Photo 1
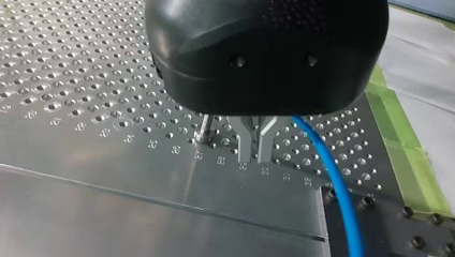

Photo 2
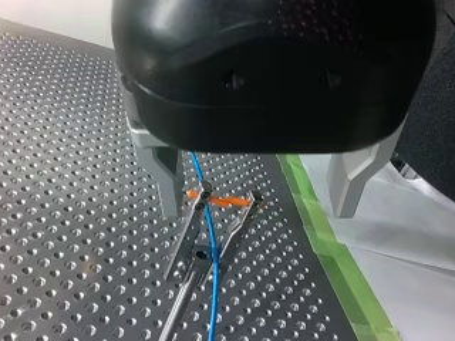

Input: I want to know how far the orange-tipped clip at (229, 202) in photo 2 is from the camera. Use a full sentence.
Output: The depth at the orange-tipped clip at (229, 202) in photo 2 is 20.9cm.
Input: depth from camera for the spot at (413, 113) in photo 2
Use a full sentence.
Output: From where the picture was taken, the spot at (413, 113) in photo 2 is about 89.5cm away.
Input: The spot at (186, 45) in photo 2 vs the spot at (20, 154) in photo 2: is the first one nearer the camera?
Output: yes
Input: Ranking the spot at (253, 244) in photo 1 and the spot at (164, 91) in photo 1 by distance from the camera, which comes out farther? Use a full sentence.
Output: Of the pair the spot at (253, 244) in photo 1 and the spot at (164, 91) in photo 1, the one farther out is the spot at (164, 91) in photo 1.
